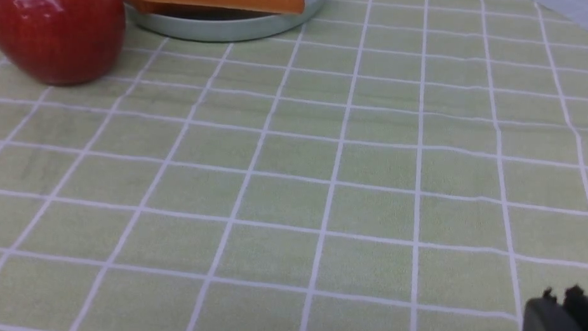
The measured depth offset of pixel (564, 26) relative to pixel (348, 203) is 16 centimetres.
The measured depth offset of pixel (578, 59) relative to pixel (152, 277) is 16 centimetres.
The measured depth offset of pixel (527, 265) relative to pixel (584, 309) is 18 centimetres.
